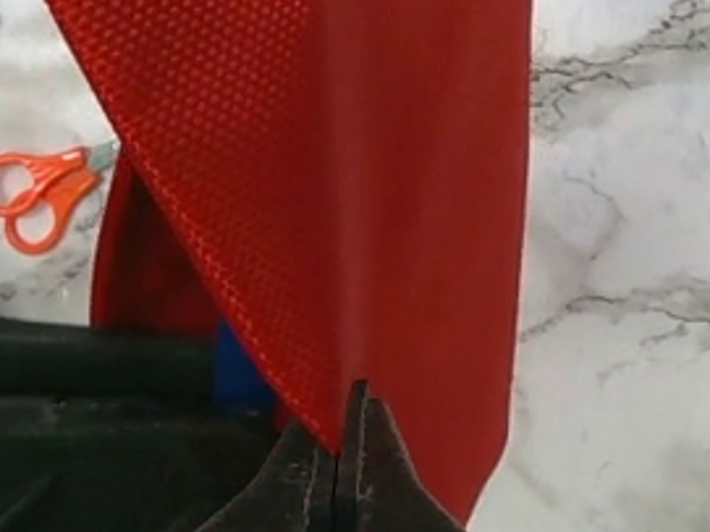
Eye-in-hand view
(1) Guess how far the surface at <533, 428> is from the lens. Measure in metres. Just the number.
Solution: 0.355
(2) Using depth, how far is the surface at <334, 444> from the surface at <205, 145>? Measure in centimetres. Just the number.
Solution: 3.9
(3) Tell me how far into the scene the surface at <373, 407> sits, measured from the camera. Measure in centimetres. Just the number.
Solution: 13.8
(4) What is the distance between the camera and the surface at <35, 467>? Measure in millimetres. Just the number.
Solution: 160
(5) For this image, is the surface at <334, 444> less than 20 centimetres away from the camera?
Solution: yes
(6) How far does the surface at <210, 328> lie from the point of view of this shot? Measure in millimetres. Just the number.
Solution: 182
